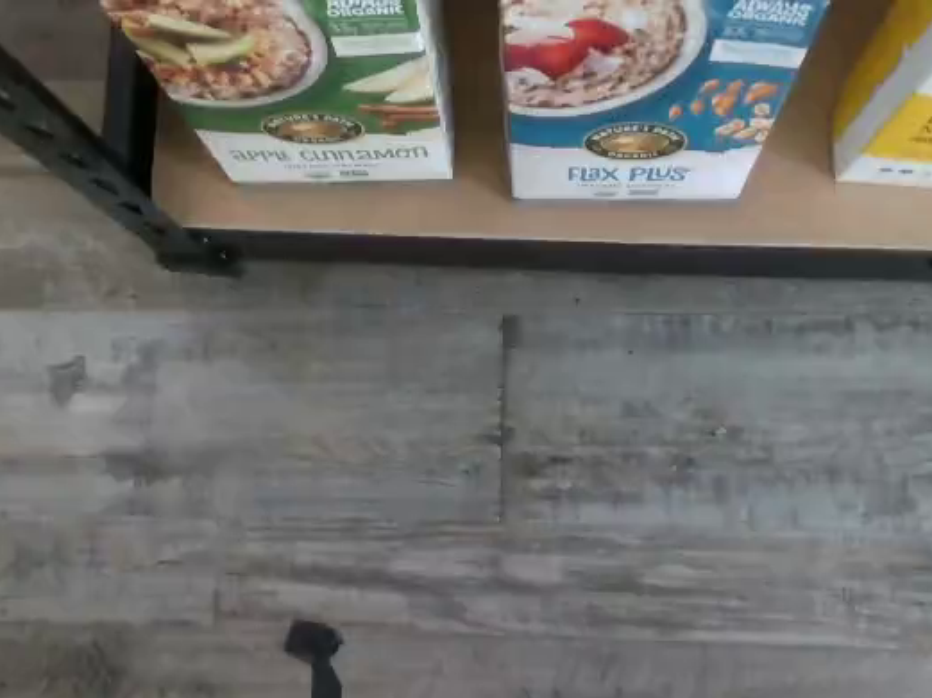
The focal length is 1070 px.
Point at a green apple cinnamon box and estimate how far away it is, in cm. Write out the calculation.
Position in the image: (297, 90)
Opposite edges: (165, 91), (446, 91)
Span in pixels = 446 - 165 = 281 px
Physical span ≈ 12.8 cm
Depth = focal length × physical span / span in pixels = 1070 × 12.8 / 281 = 48.7 cm
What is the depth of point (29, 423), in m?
0.695
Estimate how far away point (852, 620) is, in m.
0.657
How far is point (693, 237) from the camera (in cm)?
60.8
